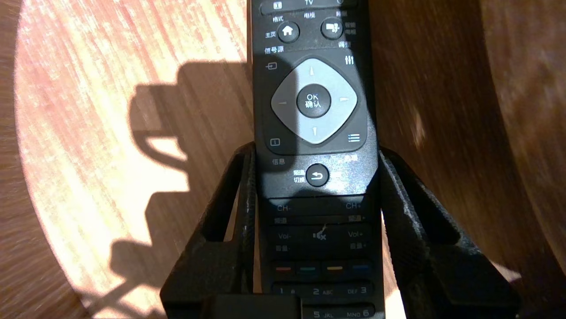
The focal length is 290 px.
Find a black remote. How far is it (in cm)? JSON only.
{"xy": [317, 146], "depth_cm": 8.7}
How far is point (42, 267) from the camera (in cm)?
12.6
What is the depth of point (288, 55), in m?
0.087
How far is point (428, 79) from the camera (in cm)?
13.0
